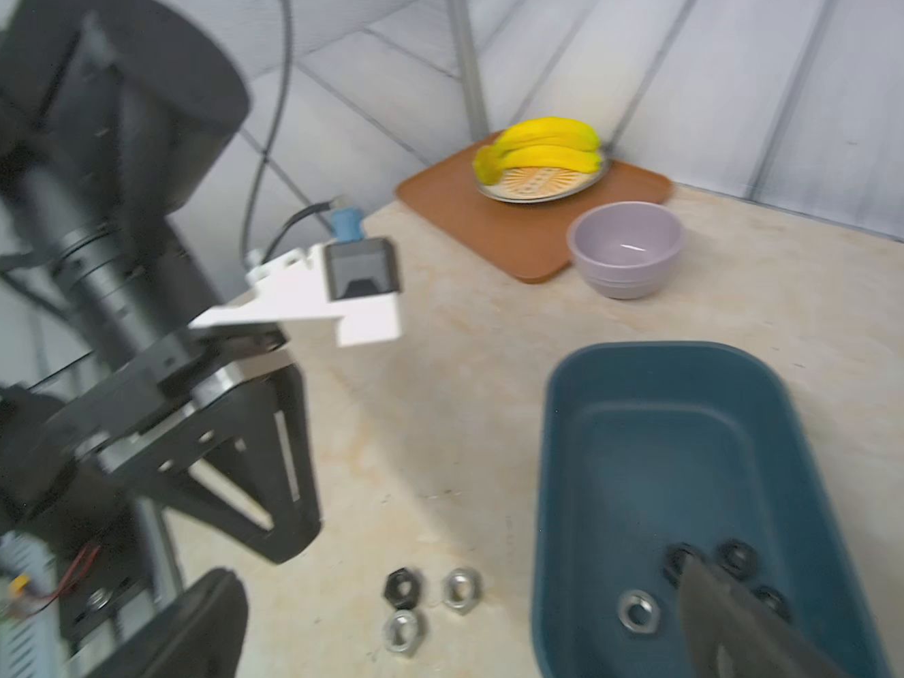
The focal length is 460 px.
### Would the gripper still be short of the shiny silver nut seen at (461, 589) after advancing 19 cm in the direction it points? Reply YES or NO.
NO

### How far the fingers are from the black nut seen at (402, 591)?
Straight-line range from the fingertips to the black nut seen at (402, 591): 27.7 cm.

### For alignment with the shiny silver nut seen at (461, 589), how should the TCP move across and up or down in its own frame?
To aim the arm at the shiny silver nut seen at (461, 589), jog it 0.4 cm to the left and 21.9 cm down.

